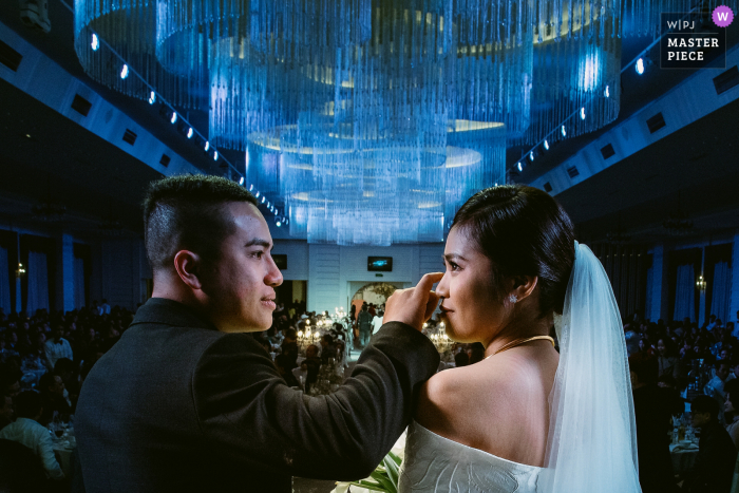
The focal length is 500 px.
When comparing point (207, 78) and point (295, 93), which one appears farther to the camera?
point (207, 78)

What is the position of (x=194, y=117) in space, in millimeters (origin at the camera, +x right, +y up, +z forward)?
(-2997, 2210, 8656)

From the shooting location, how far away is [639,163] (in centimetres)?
797

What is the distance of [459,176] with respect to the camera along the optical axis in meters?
7.23

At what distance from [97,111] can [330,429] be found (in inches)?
289

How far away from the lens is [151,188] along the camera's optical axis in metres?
1.27

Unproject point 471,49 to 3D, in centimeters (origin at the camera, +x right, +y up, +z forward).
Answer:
(62, 120, 307)

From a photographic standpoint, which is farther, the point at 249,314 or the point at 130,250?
the point at 130,250

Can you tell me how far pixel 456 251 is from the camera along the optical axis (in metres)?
1.20

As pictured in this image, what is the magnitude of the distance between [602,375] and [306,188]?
20.1 feet

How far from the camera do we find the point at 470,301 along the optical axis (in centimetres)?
118

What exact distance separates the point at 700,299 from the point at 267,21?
15483 millimetres

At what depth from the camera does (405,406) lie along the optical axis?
1.01m

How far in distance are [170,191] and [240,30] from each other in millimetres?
1934

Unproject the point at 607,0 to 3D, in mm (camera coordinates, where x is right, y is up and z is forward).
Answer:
(1253, 1295, 2656)

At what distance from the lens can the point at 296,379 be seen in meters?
5.80

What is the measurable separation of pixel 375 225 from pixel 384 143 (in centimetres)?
482

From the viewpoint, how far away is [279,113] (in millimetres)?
4445

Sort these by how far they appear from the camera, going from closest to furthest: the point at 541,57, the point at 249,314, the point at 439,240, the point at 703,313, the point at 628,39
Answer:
the point at 249,314, the point at 541,57, the point at 628,39, the point at 439,240, the point at 703,313

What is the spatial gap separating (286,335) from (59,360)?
389cm

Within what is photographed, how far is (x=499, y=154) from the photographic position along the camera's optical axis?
689 cm

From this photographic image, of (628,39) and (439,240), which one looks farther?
(439,240)

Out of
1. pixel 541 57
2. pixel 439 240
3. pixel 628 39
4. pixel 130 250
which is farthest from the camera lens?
pixel 130 250
